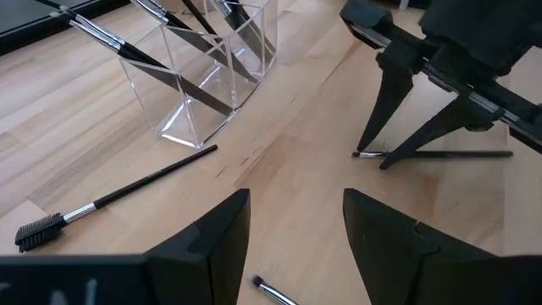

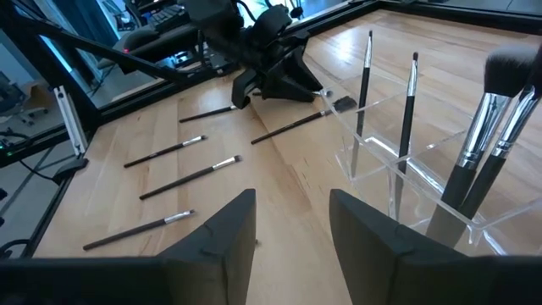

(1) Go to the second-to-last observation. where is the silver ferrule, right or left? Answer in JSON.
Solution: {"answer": "left"}
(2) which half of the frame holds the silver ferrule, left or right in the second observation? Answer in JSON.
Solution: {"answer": "right"}
